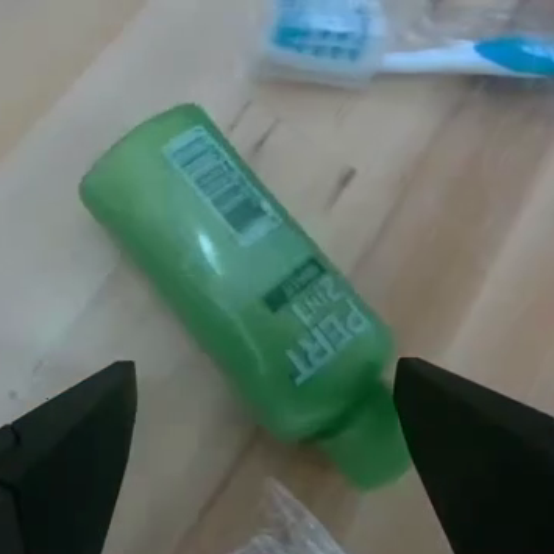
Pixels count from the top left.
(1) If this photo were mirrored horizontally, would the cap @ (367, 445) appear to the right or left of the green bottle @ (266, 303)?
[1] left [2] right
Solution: 1
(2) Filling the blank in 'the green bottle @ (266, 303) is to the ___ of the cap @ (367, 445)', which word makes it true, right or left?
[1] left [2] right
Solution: 1
